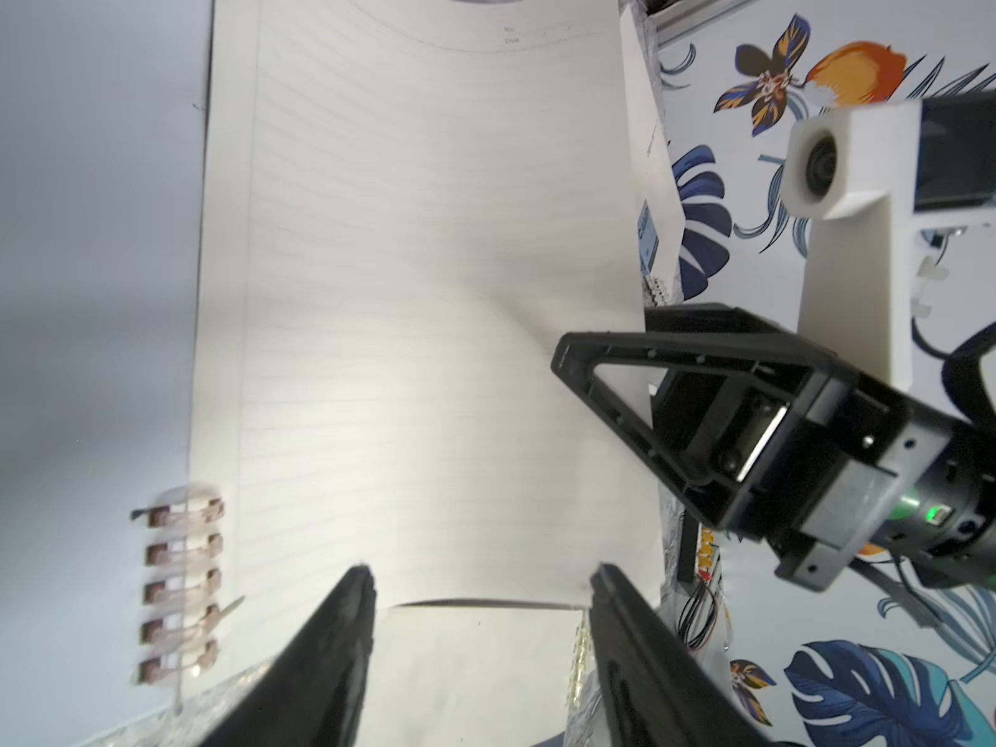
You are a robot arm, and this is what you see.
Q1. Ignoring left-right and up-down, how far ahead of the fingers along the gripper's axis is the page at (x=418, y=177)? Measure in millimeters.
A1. That'd be 147 millimeters.

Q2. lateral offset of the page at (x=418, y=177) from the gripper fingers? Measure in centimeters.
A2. 3 centimeters left, roughly.

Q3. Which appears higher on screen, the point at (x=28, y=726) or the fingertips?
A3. In the image, the fingertips appear higher than the point at (x=28, y=726).

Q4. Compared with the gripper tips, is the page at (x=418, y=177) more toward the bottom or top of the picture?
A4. The page at (x=418, y=177) is closer to the top edge than the gripper tips.

